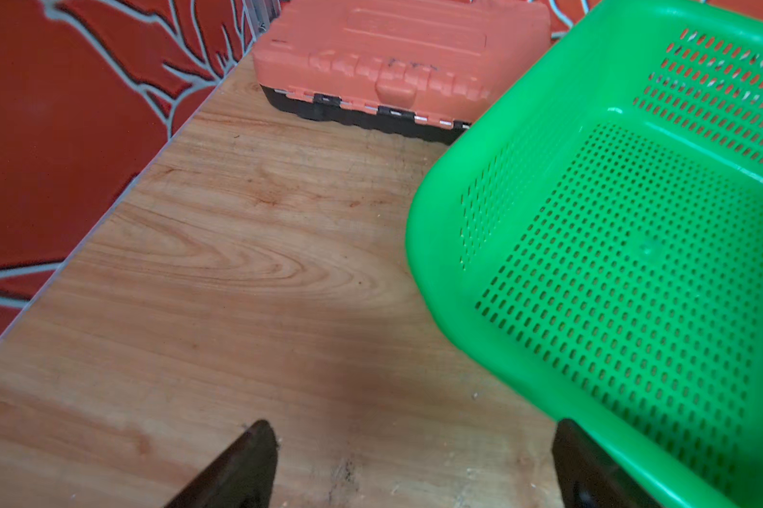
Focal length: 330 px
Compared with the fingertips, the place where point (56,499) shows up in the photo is lower.
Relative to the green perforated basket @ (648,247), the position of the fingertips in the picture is lower.
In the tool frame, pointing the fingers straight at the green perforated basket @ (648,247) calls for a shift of 0.183 m right and 0.024 m down.
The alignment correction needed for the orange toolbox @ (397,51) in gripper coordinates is 0.015 m left and 0.106 m up.
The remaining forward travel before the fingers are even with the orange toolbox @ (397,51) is 0.266 m.
